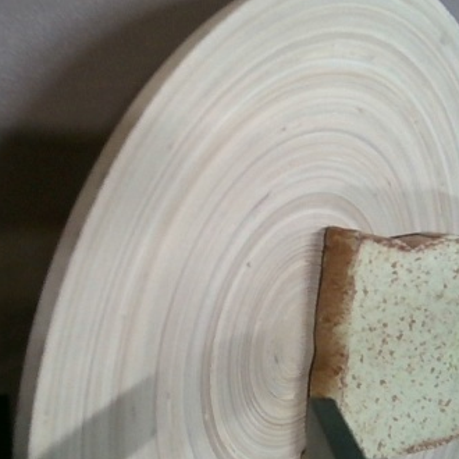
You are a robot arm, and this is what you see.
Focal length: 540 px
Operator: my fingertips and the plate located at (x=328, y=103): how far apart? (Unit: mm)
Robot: 135 millimeters
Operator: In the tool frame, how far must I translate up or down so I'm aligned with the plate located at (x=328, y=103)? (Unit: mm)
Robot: 106 millimeters up
